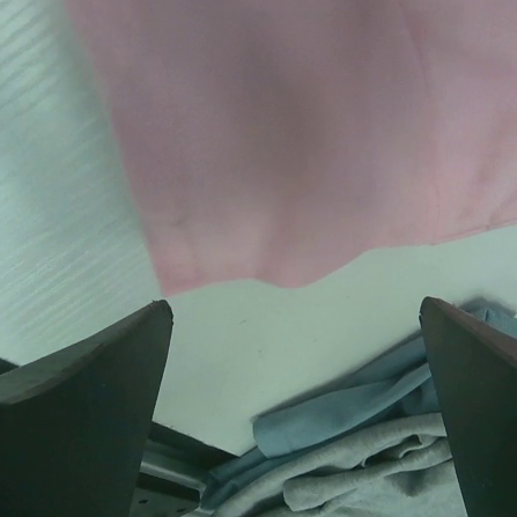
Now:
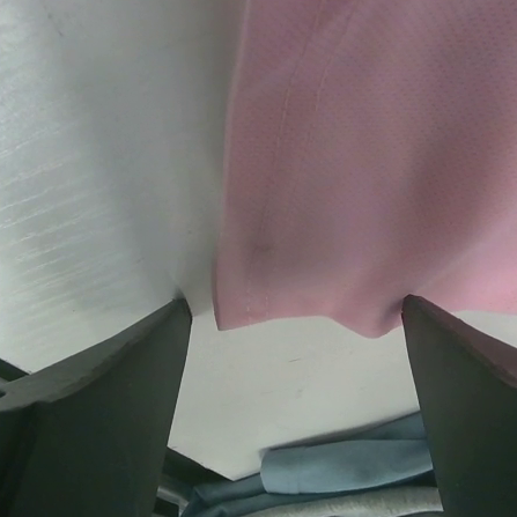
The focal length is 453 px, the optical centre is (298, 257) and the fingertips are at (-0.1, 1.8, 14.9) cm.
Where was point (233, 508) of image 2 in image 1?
[242, 479]
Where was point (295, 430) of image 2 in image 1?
[275, 393]
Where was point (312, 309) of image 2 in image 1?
[237, 273]
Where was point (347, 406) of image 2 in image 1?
[309, 361]
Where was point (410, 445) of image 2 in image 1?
[374, 387]
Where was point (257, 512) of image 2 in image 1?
[261, 477]
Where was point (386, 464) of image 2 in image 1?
[356, 406]
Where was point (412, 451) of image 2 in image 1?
[377, 391]
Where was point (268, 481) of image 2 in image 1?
[263, 446]
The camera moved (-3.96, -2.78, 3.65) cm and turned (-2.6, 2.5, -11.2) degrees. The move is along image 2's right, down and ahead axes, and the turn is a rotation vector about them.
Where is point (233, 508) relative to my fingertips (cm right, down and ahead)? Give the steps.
Match in image 1: (242, 479)
Lens distortion: small
Without the rotation = (242, 479) rotated by (2.6, -2.5, 11.2) degrees = (184, 439)
Shift in y = 439 - 508 = -69 px
Pixels from centre = 439 - 257 = 182 px
Depth = (focal length · move down - pixels from centre · move ahead) / shift = (453 · (-2.78) - 182 · 3.65) / (-69) = (-1259.34 - 664.3) / (-69) = -1923.64 / (-69) = 27.9 cm
Right of the camera ≈ -4.1 cm
Down from the camera ≈ 15.7 cm
Offset = (right, down, depth) - fingertips = (-4.1, 15.7, 27.9) - (-0.1, 1.8, 14.9) = (-4.0, 13.9, 13.0) cm
Would closing now pinch that exact spot? no
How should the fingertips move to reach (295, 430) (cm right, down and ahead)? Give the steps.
Match in image 1: (275, 393)
Lens distortion: small
Without the rotation = (275, 393) rotated by (2.6, -2.5, 11.2) degrees = (232, 363)
Shift in y = 363 - 430 = -67 px
Pixels from centre = 363 - 257 = 106 px
Depth = (focal length · move down - pixels from centre · move ahead) / shift = (453 · (-2.78) - 106 · 3.65) / (-67) = (-1259.34 - 386.9) / (-67) = -1646.24 / (-67) = 24.6 cm
Right of the camera = (x - centre x) · depth / focal length = (295 - 298) · 24.6 / 453 = -0.2 cm
Down from the camera = (y - centre y) · depth / focal length = (430 - 257) · 24.6 / 453 = 9.4 cm
Offset = (right, down, depth) - fingertips = (-0.2, 9.4, 24.6) - (-0.1, 1.8, 14.9) = (-0.1, 7.6, 9.7) cm
Would closing now pinch that exact spot? no
